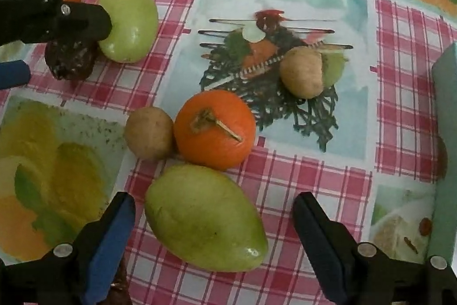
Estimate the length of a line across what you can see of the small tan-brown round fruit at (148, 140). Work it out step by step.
Real size ≈ 2.5 cm
Edge pixels: (147, 106), (150, 161)
Apparent size = √((150 − 147)² + (161 − 106)²) = 55 px
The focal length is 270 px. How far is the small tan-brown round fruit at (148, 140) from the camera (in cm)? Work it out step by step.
Depth = focal length × real size / apparent size = 270 × 2.5 / 55 = 12.3 cm
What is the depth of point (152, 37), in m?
0.145
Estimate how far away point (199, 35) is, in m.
0.159
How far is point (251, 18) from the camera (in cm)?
15.8
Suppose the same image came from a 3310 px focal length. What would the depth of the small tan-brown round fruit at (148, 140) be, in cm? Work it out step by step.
Depth = focal length × real size / apparent size = 3310 × 2.5 / 55 = 150.5 cm
